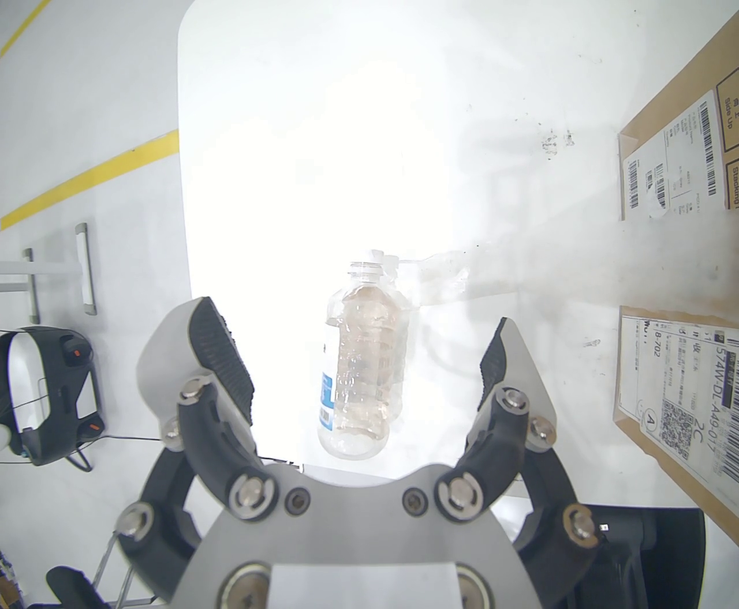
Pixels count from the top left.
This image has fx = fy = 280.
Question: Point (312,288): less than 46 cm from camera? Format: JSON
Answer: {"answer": true}

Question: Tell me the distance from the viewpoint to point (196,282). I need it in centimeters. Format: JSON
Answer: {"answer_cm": 34.6}

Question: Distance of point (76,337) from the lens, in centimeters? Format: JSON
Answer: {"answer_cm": 136.5}

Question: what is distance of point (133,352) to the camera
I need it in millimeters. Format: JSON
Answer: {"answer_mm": 1311}

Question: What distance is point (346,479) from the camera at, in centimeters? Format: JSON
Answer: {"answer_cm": 30.4}

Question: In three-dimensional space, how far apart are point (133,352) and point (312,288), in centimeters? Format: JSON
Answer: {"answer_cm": 148.9}

